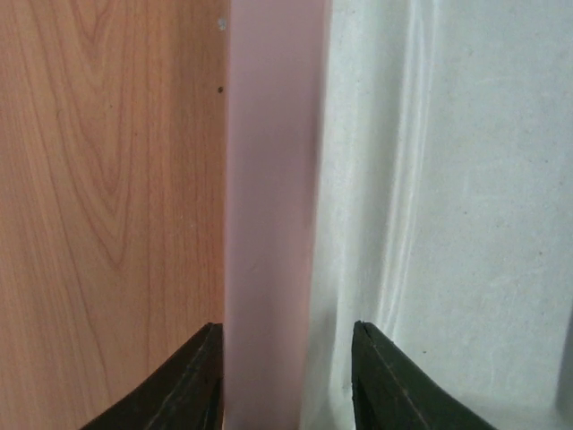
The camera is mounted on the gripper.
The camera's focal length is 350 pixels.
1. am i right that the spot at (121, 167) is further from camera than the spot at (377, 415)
Yes
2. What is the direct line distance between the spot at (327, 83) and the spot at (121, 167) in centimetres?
From the spot at (327, 83) to the spot at (121, 167) it is 9.8 cm.
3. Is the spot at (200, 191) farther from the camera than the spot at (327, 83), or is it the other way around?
Of the spot at (200, 191) and the spot at (327, 83), the more remote from the camera is the spot at (200, 191).
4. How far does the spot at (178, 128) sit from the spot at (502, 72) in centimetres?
A string stretched from the spot at (502, 72) to the spot at (178, 128) would measure 11.6 cm.
